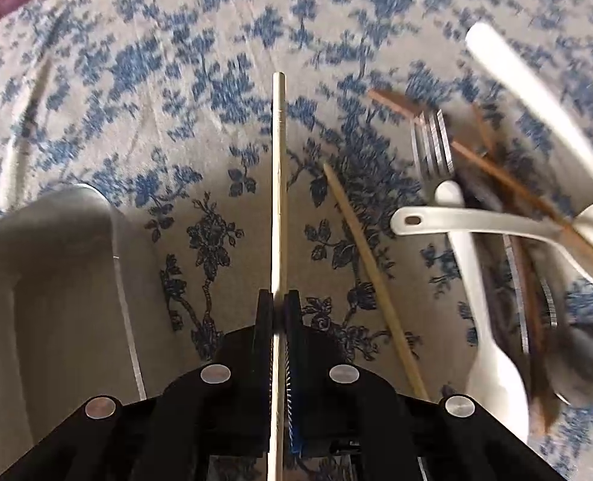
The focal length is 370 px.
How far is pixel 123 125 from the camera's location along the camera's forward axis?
239 millimetres

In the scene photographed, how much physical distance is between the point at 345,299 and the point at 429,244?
0.056m

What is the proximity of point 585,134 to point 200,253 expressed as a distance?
0.949 ft

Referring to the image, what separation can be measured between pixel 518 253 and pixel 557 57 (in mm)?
211

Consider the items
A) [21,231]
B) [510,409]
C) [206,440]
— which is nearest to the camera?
[206,440]

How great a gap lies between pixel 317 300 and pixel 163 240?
0.094 m

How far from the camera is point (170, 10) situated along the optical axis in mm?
289

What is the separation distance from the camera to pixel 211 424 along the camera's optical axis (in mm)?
73

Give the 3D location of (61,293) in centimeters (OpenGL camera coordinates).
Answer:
(-14.4, -3.6, -19.4)

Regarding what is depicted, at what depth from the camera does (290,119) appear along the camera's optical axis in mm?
229

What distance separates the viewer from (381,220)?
0.201 m

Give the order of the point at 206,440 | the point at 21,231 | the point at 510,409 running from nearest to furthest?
1. the point at 206,440
2. the point at 510,409
3. the point at 21,231

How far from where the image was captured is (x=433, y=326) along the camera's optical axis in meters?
0.179

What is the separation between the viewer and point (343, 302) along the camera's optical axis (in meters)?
0.187

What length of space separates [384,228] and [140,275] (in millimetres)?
129

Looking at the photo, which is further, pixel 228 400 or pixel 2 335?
pixel 2 335

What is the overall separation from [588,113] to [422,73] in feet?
0.495

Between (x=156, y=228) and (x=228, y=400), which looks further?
(x=156, y=228)

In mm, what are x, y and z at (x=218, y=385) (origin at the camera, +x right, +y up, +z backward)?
(-17, -33, -79)

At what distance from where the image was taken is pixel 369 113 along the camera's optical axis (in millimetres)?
227

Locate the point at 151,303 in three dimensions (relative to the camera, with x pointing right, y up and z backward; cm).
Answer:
(-6.9, -3.1, -16.6)

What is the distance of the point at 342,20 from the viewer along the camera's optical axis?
0.264 meters
